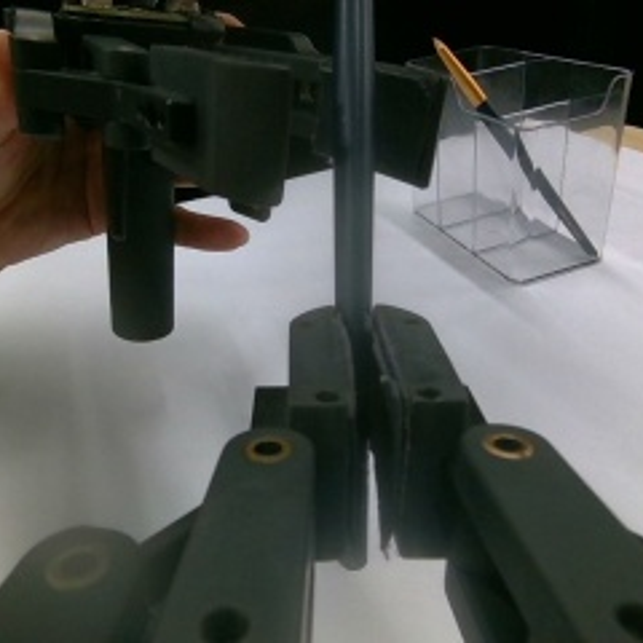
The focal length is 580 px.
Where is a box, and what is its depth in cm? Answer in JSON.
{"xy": [515, 196], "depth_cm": 29.5}
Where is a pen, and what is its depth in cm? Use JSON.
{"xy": [470, 87], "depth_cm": 29.4}
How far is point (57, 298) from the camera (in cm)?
38.2
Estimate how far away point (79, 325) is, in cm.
34.8
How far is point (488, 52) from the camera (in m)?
0.358
